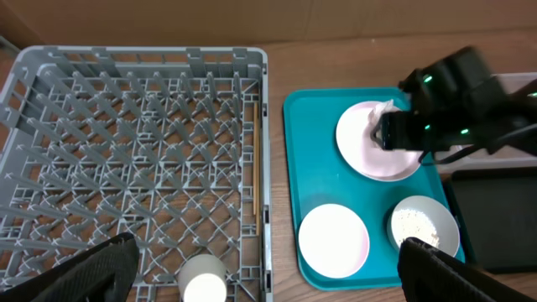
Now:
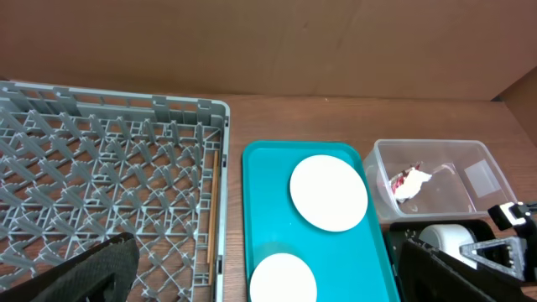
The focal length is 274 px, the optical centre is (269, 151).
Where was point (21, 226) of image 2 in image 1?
[81, 181]
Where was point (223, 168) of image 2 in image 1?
[264, 118]
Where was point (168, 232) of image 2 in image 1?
[213, 186]
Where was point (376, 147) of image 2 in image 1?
hidden
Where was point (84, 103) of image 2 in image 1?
[122, 63]
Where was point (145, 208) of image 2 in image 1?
[189, 163]
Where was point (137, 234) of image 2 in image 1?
[183, 188]
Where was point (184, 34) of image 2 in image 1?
out of view
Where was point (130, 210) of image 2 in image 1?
[175, 166]
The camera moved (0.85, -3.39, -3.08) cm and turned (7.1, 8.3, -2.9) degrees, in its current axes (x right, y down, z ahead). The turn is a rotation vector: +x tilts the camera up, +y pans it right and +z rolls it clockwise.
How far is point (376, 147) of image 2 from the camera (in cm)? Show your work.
Same point in image 1: hidden, so can't triangulate
Estimated depth ≈ 61.6 cm
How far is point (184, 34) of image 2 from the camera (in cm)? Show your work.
Same point in image 1: out of view, so can't triangulate
Estimated depth ≈ 56.7 cm
